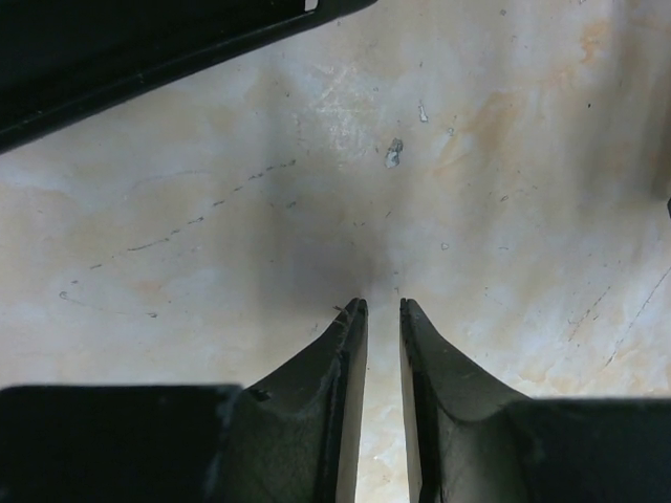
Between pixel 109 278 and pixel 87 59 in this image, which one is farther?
pixel 109 278

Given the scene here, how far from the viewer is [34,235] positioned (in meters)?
0.114

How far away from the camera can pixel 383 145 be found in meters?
0.136

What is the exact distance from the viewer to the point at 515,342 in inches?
7.48

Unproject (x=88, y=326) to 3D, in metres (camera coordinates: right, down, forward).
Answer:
(-0.065, 0.020, 0.125)

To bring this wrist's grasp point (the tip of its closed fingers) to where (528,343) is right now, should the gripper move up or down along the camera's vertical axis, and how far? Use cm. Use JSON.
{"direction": "down", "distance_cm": 2.1}

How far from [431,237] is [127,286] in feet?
0.308

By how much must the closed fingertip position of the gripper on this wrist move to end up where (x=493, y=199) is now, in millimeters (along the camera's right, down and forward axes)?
(42, -38, 10)

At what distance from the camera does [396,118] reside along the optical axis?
135mm

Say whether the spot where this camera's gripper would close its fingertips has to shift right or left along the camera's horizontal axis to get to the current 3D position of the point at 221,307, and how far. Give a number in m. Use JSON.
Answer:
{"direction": "left", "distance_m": 0.048}

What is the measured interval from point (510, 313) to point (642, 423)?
0.162 meters

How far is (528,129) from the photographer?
0.153 m

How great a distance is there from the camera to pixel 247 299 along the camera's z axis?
0.139m

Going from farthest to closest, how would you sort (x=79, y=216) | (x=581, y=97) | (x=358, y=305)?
(x=581, y=97), (x=358, y=305), (x=79, y=216)

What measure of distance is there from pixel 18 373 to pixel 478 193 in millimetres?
145

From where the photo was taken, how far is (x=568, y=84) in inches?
6.00

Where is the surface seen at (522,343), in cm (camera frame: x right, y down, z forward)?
(8.2, 4.0, 19.2)

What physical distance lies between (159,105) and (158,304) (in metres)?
0.053

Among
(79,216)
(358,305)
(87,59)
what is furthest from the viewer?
(358,305)

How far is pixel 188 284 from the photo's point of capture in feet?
0.430

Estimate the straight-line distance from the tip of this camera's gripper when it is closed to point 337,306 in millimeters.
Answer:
14

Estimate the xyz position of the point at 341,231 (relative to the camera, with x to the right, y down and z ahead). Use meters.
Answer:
(0.002, -0.006, 0.142)

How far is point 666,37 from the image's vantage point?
6.33 inches

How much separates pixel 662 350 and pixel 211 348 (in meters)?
0.245

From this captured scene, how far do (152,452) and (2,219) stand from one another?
0.103 meters

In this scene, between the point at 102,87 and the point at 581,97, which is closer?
the point at 102,87

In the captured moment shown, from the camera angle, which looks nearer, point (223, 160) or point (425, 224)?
point (223, 160)
